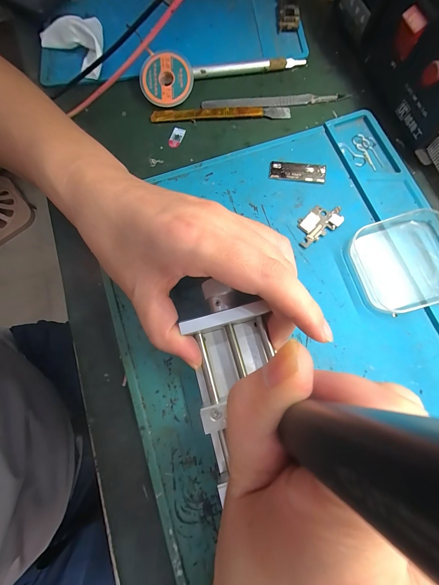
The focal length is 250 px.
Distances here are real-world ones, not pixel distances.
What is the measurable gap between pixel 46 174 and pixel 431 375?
270 mm

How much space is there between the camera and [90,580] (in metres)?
0.337

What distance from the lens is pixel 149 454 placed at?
154mm

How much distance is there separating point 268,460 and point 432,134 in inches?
9.43

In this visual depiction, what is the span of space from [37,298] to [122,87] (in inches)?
40.49

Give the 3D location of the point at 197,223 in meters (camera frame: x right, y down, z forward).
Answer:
(-0.011, -0.033, 0.118)

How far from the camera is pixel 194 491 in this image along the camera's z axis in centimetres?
14.9

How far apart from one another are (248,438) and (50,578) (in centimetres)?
48.7

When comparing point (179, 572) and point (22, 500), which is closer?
point (179, 572)

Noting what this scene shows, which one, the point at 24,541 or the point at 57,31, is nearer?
the point at 57,31

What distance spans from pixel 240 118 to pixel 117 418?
25.1cm

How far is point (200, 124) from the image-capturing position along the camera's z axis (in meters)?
0.215

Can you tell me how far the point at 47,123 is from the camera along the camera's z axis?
0.163 meters

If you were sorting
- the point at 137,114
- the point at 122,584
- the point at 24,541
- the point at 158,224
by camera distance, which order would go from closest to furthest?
the point at 158,224
the point at 122,584
the point at 137,114
the point at 24,541

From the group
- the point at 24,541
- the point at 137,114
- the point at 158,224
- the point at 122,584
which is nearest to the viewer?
the point at 158,224

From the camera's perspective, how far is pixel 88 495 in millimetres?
352

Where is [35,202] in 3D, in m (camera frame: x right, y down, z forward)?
(-0.779, -0.382, 1.049)

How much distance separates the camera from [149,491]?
151mm

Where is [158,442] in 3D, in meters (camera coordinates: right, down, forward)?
(-0.038, 0.094, 0.156)

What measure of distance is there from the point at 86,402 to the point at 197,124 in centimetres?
23.6

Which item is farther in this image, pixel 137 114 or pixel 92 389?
pixel 137 114

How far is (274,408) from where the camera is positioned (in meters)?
0.072

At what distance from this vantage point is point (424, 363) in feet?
0.532
